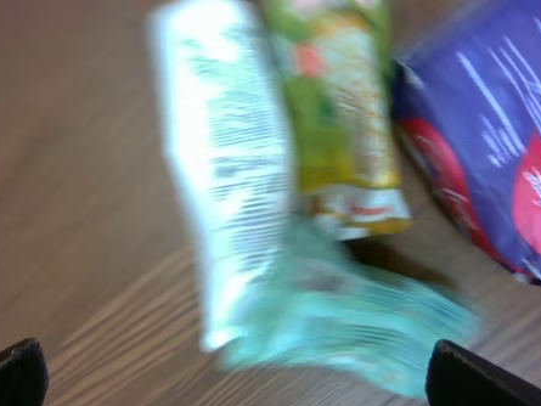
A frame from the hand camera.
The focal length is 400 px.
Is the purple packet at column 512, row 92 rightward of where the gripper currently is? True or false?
True.
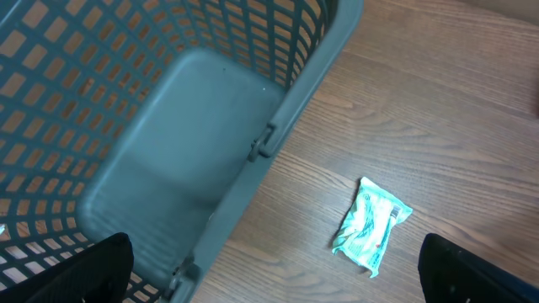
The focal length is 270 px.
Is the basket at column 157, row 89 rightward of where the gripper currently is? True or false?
False.
